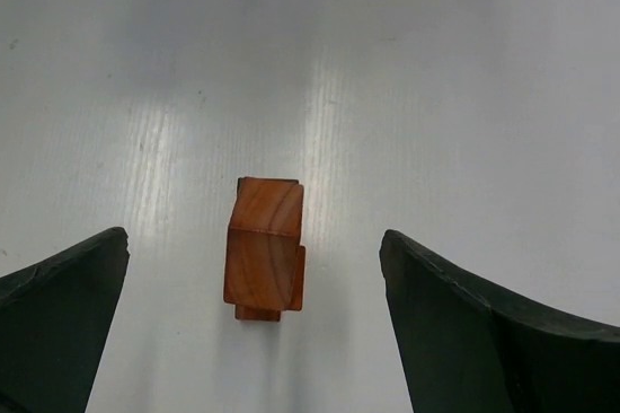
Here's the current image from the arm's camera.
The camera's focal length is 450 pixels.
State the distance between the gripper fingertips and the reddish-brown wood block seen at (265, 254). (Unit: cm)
The fingertips are 3.9 centimetres from the reddish-brown wood block seen at (265, 254).
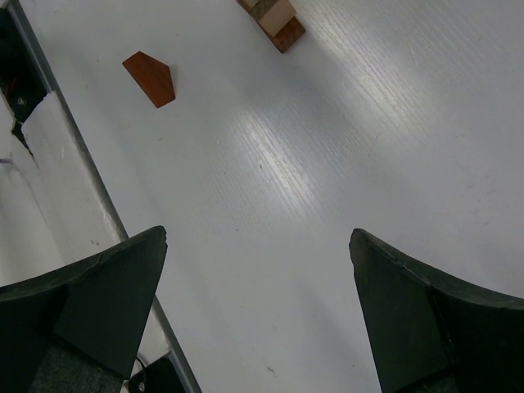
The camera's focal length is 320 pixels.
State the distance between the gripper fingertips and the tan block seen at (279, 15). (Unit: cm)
The fingertips are 21.3 centimetres from the tan block seen at (279, 15).
